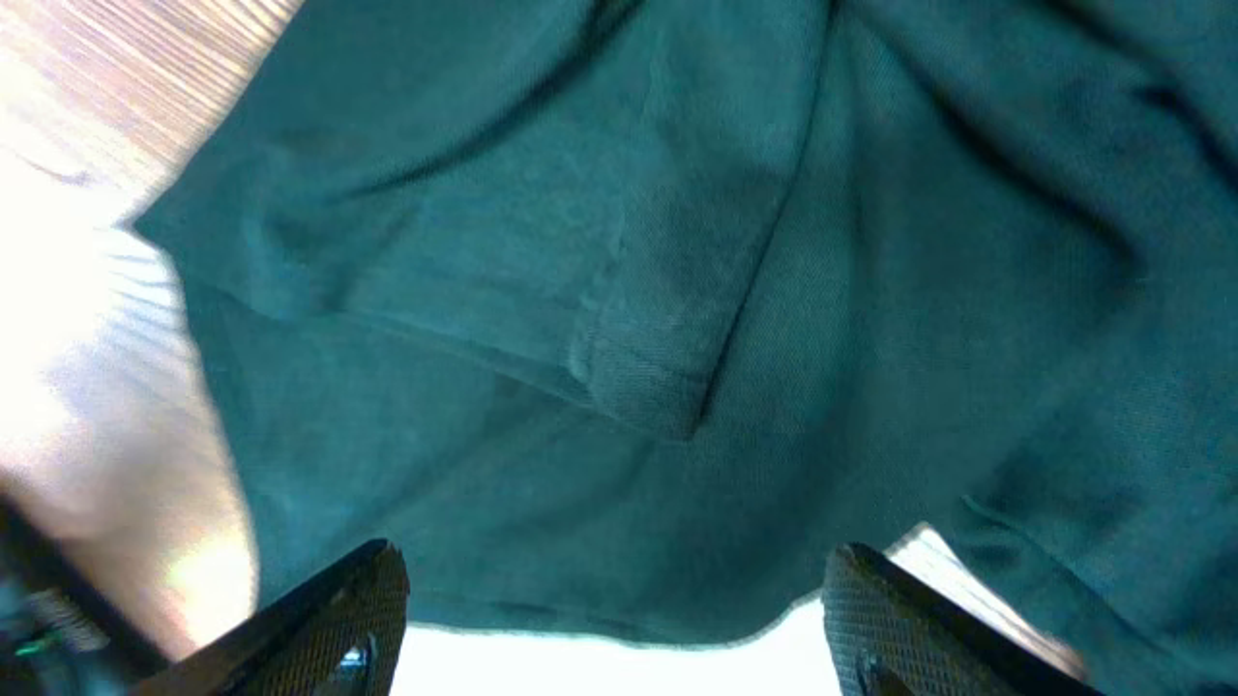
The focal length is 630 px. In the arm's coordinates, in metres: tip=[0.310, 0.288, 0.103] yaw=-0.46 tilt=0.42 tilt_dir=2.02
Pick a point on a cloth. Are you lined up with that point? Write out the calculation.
Cloth: at (703, 279)
Going straight down, the gripper lands at: (729, 404)
Offset right in the image: about -0.009 m
Offset up in the image: about 0.038 m
Image right, in the arm's axes = (cos(yaw), sin(yaw)) = (cos(-0.46), sin(-0.46)) = (0.896, -0.444)
Image up, in the arm's axes = (-sin(yaw), cos(yaw)) = (0.444, 0.896)
Move = offset right * image right + offset up * image up = -0.009 * (0.896, -0.444) + 0.038 * (0.444, 0.896) = (0.009, 0.038) m
Target = tip + move = (0.310, 0.288) + (0.009, 0.038) = (0.319, 0.326) m
Length of the move = sqrt(0.009^2 + 0.038^2) = 0.039 m
Lined up (within 0.02 m)? 0.039 >= 0.02, so no
